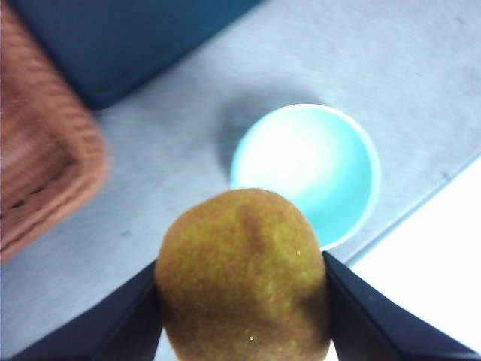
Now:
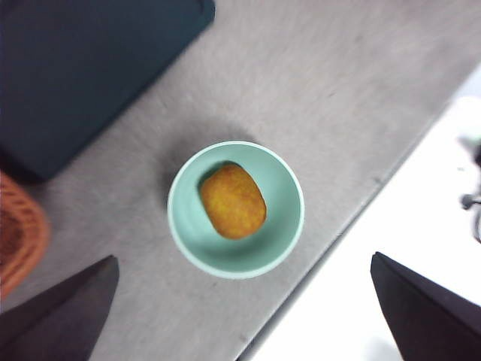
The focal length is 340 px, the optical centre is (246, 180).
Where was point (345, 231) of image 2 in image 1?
[400, 221]
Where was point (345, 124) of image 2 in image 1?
[425, 109]
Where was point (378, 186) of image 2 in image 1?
[444, 181]
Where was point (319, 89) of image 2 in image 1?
[408, 65]
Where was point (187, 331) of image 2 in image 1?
hidden
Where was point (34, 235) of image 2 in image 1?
[96, 166]
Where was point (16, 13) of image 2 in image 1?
out of view
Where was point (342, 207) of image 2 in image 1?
[403, 196]
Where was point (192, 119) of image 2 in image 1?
[267, 71]
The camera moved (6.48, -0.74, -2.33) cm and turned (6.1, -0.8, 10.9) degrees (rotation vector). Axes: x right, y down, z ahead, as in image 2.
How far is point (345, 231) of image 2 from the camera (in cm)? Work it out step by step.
In image 1: (400, 221)
Lens distortion: small
Without the rotation = (400, 221) rotated by (-6.1, 0.8, -10.9) degrees = (417, 227)
Shift in x = 417 - 345 = 72 px
Pixels from centre = 417 - 246 = 171 px
Depth = (focal length * move right - pixels from centre * move ahead) / shift = (340 * 6.48 - 171 * (-2.33)) / 72 = (2203.2 - (-398.43)) / 72 = 2601.63 / 72 = 36.1 cm
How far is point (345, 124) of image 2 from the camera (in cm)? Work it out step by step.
In image 1: (425, 109)
Lens distortion: small
Without the rotation = (425, 109) rotated by (-6.1, 0.8, -10.9) degrees = (414, 113)
Shift in x = 414 - 345 = 69 px
Pixels from centre = 414 - 246 = 168 px
Depth = (focal length * move right - pixels from centre * move ahead) / shift = (340 * 6.48 - 168 * (-2.33)) / 69 = (2203.2 - (-391.44)) / 69 = 2594.64 / 69 = 37.6 cm
